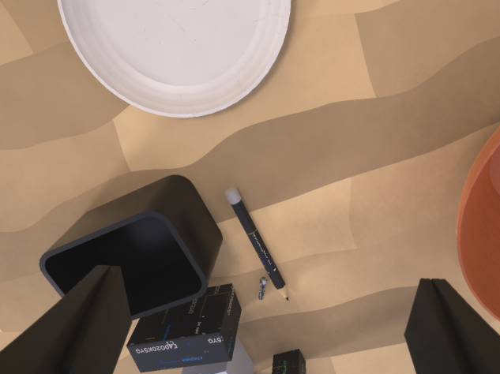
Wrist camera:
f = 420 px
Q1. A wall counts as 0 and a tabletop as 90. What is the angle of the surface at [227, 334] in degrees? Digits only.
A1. 0

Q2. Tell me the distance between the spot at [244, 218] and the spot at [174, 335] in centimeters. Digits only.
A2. 9.3

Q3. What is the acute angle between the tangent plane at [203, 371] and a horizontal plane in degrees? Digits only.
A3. 90

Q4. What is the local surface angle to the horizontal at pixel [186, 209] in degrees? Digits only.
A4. 90

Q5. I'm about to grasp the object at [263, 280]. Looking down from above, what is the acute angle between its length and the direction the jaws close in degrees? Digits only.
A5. 85

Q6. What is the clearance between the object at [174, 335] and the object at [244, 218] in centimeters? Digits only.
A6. 3.1

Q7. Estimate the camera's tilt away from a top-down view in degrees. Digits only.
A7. 26

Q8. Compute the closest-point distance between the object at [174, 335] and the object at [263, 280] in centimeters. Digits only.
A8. 1.7

